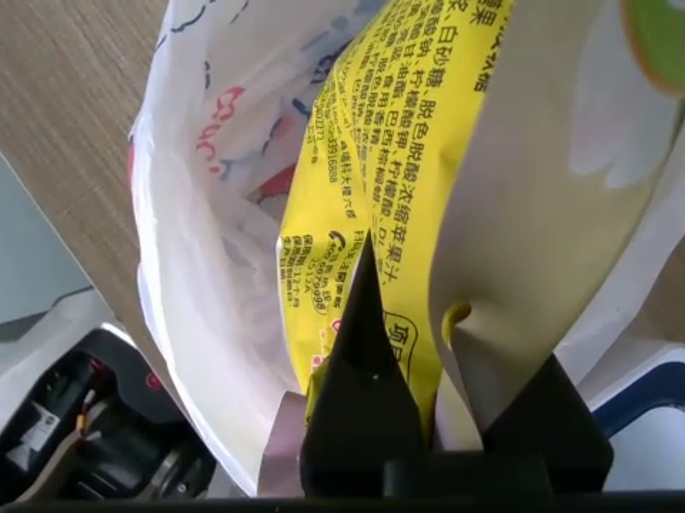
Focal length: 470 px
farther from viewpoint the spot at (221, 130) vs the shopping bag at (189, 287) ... spot at (221, 130)
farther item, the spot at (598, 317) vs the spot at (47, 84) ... spot at (47, 84)
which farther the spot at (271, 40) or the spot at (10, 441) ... spot at (10, 441)
